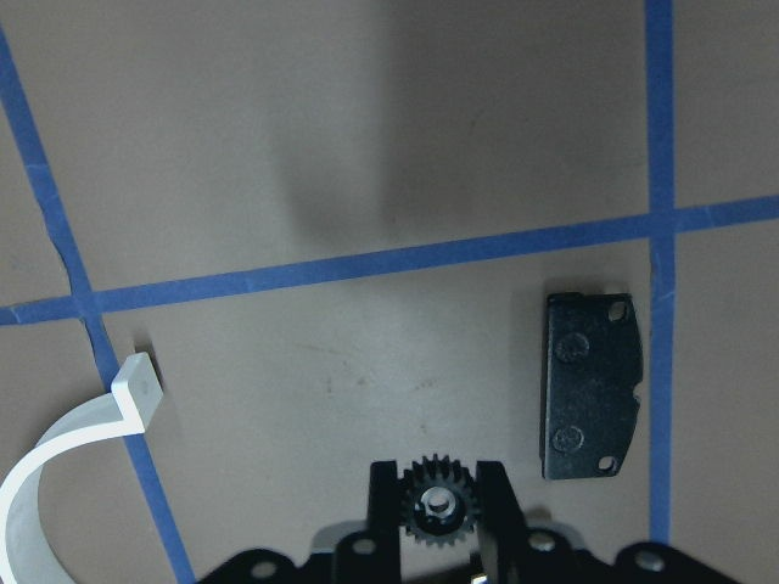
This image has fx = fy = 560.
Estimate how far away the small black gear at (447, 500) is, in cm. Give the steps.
True size ≈ 1.8 cm
Edge pixels: (402, 499), (478, 501)
Size in the image = √((478 - 402)² + (501 - 499)²) = 76 px
Depth = focal length · true size / size in the image = 560 · 1.8 / 76 = 13.3 cm
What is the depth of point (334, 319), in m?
0.24
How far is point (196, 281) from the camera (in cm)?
23.6
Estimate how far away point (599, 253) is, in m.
0.23
